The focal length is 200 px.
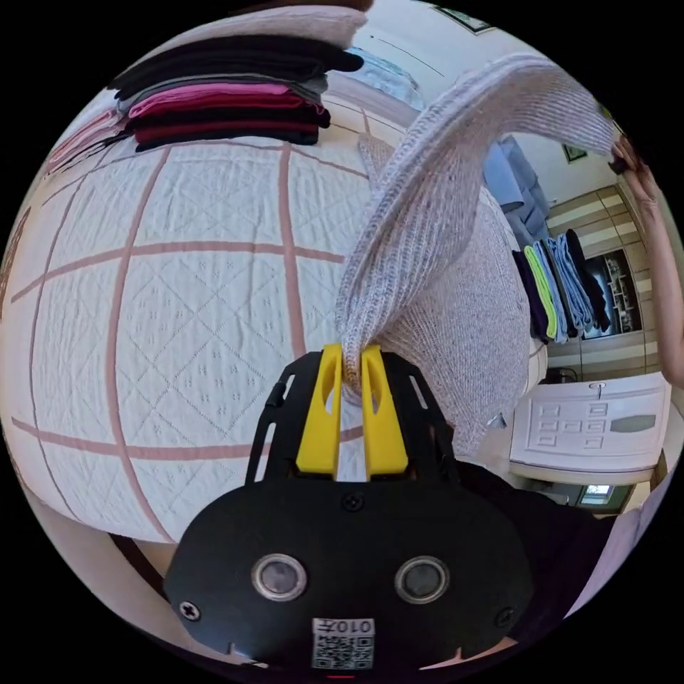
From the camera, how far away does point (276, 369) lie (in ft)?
0.706

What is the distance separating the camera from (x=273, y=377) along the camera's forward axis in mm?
212
